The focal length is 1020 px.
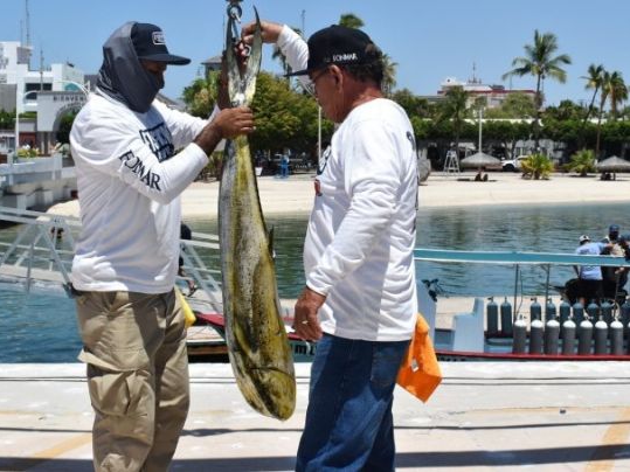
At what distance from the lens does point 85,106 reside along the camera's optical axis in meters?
4.23

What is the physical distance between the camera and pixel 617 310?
46.8 feet

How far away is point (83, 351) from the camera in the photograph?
4326 millimetres

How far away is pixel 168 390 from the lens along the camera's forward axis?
4.53 meters

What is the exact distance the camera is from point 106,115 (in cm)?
414

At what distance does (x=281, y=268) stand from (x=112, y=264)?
27.0 metres

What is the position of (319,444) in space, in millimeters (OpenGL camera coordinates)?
(18, -793, -3892)

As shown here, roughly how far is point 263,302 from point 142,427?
29.4 inches

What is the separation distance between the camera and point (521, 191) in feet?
238

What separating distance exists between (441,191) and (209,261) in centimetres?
4156

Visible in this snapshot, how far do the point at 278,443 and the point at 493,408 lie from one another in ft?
5.26

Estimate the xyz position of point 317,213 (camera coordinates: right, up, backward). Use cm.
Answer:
(1, 9, -396)

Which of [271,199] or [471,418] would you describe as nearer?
[471,418]

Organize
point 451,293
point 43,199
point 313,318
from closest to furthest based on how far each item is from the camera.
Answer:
point 313,318 < point 451,293 < point 43,199

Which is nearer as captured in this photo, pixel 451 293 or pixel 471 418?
pixel 471 418

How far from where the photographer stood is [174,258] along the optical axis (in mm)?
4366

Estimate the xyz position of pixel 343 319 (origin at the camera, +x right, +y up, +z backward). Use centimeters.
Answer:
(11, -31, -385)

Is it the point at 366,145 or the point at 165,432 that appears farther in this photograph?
the point at 165,432

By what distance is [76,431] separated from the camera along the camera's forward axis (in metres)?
6.09

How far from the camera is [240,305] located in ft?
13.4

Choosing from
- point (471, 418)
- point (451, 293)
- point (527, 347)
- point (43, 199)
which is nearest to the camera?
point (471, 418)

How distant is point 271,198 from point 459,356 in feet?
167

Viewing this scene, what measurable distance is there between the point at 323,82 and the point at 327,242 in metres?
0.63
